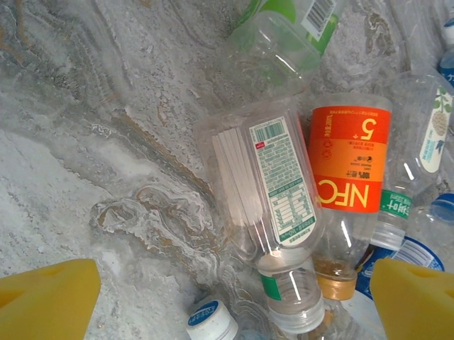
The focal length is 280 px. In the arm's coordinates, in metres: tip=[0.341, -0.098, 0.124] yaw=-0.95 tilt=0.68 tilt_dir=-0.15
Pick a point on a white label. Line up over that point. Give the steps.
White label: pixel (273, 205)
Going straight down, the gripper lands at: (155, 225)
Gap right in the picture ≈ 0.054 m
Gap up in the picture ≈ 0.015 m
Picture right, in the arm's axes = (cos(yaw), sin(yaw)) = (cos(-0.95), sin(-0.95)) = (0.582, -0.813)
Picture up, in the arm's axes = (-sin(yaw), cos(yaw)) = (0.813, 0.582)
Move = gap right · picture right + gap up · picture up = 0.054 · (0.582, -0.813) + 0.015 · (0.813, 0.582) = (0.044, -0.035) m
Target = tip + move = (0.341, -0.098) + (0.044, -0.035) = (0.385, -0.133) m
Length of the move = √(0.044² + (-0.035)²) = 0.056 m
Lined up already (within 0.02 m)? 0.056 ≥ 0.02, so no
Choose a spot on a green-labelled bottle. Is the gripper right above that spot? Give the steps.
Green-labelled bottle: pixel (284, 29)
Going straight down, the gripper lands at: (155, 225)
Gap right in the picture ≈ 0.061 m
Gap up in the picture ≈ 0.122 m
Picture right, in the arm's axes = (cos(yaw), sin(yaw)) = (cos(-0.95), sin(-0.95)) = (0.582, -0.813)
Picture up, in the arm's axes = (-sin(yaw), cos(yaw)) = (0.813, 0.582)
Move = gap right · picture right + gap up · picture up = 0.061 · (0.582, -0.813) + 0.122 · (0.813, 0.582) = (0.135, 0.021) m
Target = tip + move = (0.341, -0.098) + (0.135, 0.021) = (0.476, -0.077) m
Length of the move = √(0.135² + 0.021²) = 0.137 m
Lined up (within 0.02 m)? 0.137 ≥ 0.02, so no
